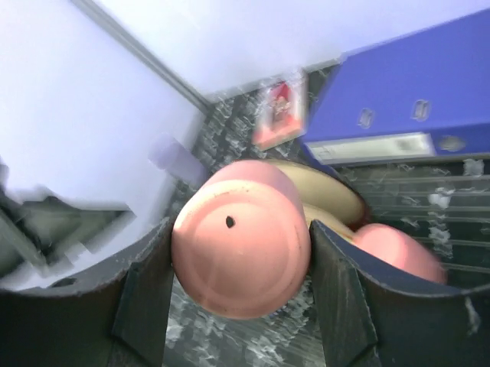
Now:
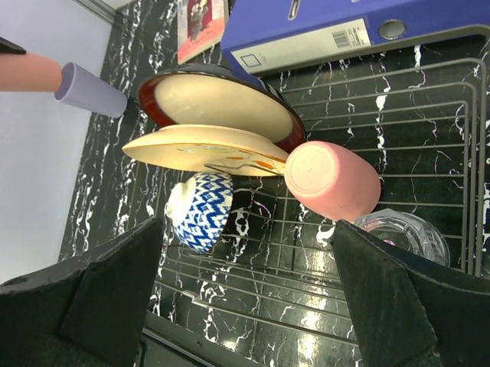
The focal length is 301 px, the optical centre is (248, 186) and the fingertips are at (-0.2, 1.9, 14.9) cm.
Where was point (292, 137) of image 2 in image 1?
[361, 219]
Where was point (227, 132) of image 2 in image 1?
[309, 210]
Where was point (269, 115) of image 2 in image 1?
[341, 200]
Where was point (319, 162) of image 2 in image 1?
[388, 243]
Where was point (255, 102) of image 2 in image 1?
[330, 188]
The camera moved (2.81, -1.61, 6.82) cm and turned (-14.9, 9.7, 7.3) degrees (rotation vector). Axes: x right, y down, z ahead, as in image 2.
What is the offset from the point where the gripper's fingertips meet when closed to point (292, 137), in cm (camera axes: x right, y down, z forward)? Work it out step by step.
In image 1: (361, 219)
Lens distortion: small, but the parallax is too slight for a reliable depth
Estimated depth ≈ 37.2 cm
Right of the camera = (x − centre x) × depth / focal length = (292 − 248) × 37.2 / 301 = 5.4 cm
Down from the camera = (y − centre y) × depth / focal length = (137 − 186) × 37.2 / 301 = -6.1 cm
From the fingertips = (right, down, depth) − fingertips = (5.4, -6.1, 37.2) − (-0.2, 1.9, 14.9) = (5.6, -8.0, 22.3) cm
Would closing now pinch that exact spot? no
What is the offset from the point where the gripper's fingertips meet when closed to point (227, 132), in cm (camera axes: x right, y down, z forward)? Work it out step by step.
In image 1: (309, 210)
Lens distortion: small
With the camera's turn undone = (309, 210) rotated by (14.9, -9.7, -7.3) degrees = (255, 127)
Shift in x = 255 − 227 = 28 px
Pixels from centre = 255 − 248 = 7 px
Depth = (focal length × move right − pixels from centre × move ahead) / shift = (301 × 2.81 − 7 × 6.82) / 28 = (845.81 − 47.74) / 28 = 798.07 / 28 = 28.5 cm
Right of the camera = (x − centre x) × depth / focal length = (227 − 248) × 28.5 / 301 = -2.0 cm
Down from the camera = (y − centre y) × depth / focal length = (132 − 186) × 28.5 / 301 = -5.1 cm
From the fingertips = (right, down, depth) − fingertips = (-2.0, -5.1, 28.5) − (-0.2, 1.9, 14.9) = (-1.8, -7.0, 13.6) cm
Would closing now pinch that exact spot? no
